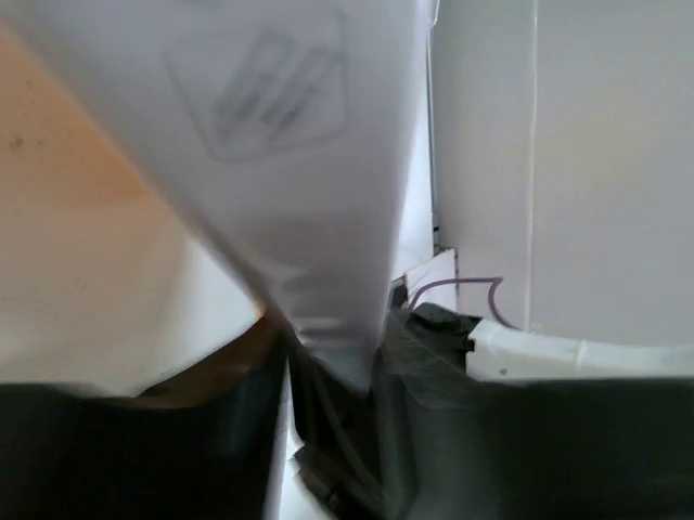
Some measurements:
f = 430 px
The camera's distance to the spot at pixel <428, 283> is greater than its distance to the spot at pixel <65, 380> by 44.4 cm.
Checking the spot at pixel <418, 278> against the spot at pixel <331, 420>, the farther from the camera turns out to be the spot at pixel <418, 278>.
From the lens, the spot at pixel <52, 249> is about 24.7 cm away.
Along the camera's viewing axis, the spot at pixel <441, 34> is 70.9 cm out.
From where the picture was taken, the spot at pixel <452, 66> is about 71.3 cm away.
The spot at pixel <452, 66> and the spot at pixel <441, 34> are 5.7 cm apart.
